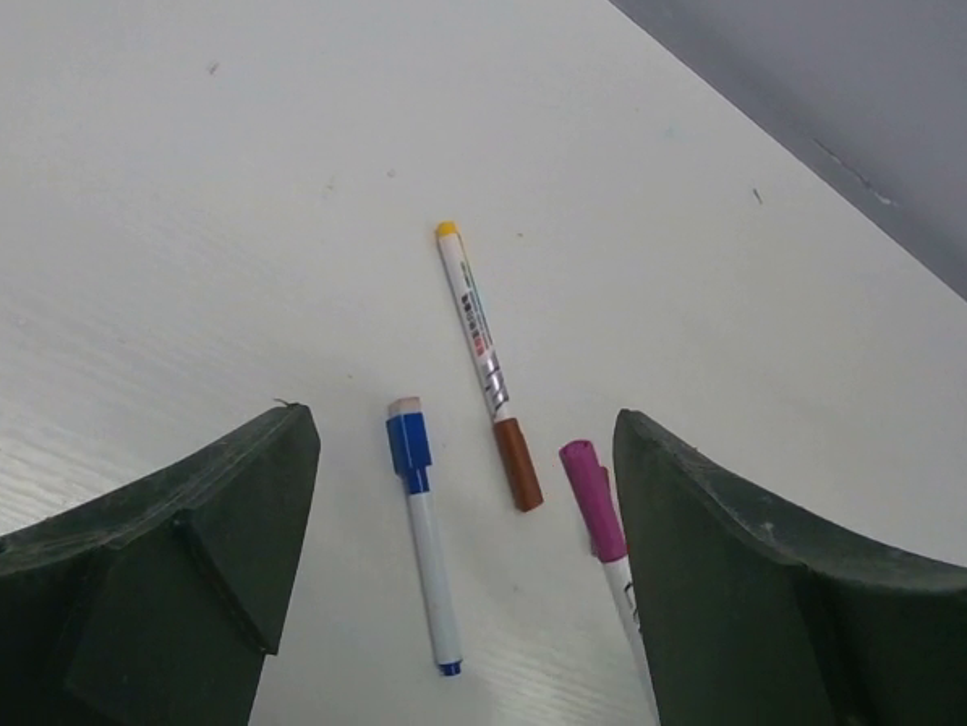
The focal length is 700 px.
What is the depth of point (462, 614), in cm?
28.8
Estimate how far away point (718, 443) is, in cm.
39.8
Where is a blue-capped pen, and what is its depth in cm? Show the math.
Position in the image: (410, 449)
Edges: (400, 400), (456, 673)
Size in pixels = sqrt((456 - 400)**2 + (673 - 400)**2) = 279 px
Real size ~ 11.0 cm
Depth = focal length * real size / size in pixels = 700 * 11.0 / 279 = 27.6 cm
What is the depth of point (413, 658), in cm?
27.1
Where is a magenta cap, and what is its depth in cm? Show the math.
Position in the image: (577, 454)
Edges: (574, 441), (617, 560)
Size in pixels = sqrt((617 - 574)**2 + (560 - 441)**2) = 127 px
Real size ~ 5.8 cm
Depth = focal length * real size / size in pixels = 700 * 5.8 / 127 = 32.0 cm
